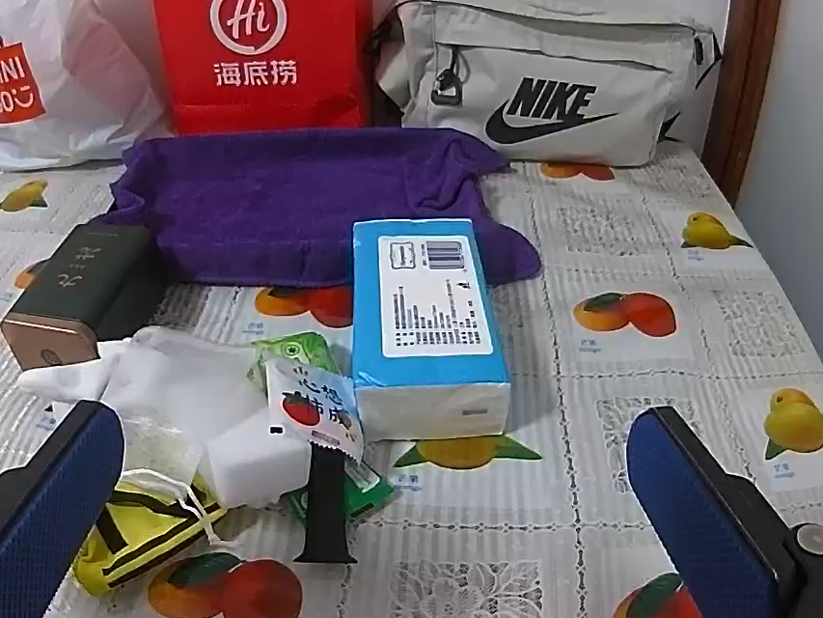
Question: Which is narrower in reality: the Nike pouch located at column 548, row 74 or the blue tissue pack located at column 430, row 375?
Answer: blue tissue pack

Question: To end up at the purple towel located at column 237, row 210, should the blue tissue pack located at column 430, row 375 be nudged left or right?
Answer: left

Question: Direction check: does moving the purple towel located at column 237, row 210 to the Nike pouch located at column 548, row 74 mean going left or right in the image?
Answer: right

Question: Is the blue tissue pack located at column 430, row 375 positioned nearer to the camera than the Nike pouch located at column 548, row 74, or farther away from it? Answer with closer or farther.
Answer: closer

